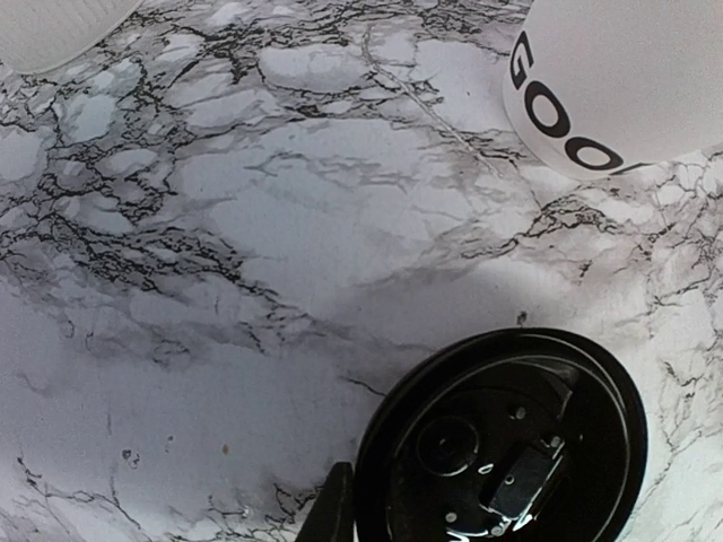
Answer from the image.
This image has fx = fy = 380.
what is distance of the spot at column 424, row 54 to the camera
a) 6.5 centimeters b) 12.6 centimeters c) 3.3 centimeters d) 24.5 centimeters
b
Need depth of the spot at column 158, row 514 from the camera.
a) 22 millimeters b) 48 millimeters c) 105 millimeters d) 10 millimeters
c
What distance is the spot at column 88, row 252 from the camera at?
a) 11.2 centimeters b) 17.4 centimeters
a
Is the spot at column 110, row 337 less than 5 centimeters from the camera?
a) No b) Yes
a
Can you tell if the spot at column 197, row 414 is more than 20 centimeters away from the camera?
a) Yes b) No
b
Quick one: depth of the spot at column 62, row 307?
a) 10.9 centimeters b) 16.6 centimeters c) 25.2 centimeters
a
